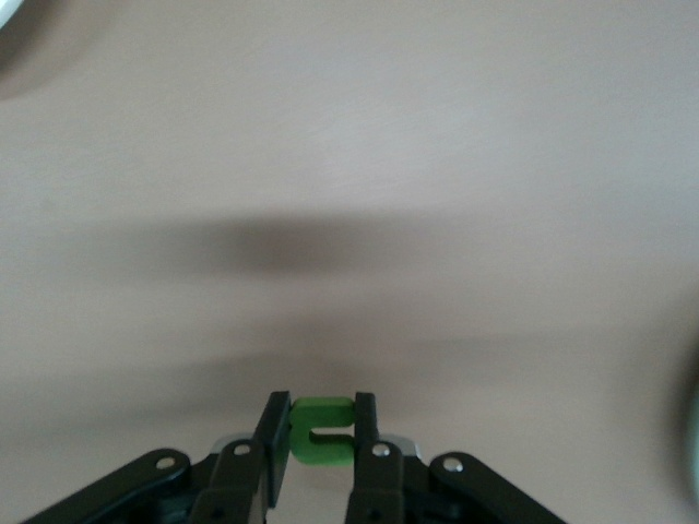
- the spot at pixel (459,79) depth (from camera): 202 millimetres.
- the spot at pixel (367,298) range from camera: 217 millimetres.
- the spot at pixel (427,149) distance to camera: 207 millimetres.
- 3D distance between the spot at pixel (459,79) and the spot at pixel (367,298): 116 millimetres.
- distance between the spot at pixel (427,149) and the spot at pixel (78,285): 188 millimetres.
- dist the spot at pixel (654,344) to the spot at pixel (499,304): 88 millimetres.
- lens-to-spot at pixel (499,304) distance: 219 millimetres.
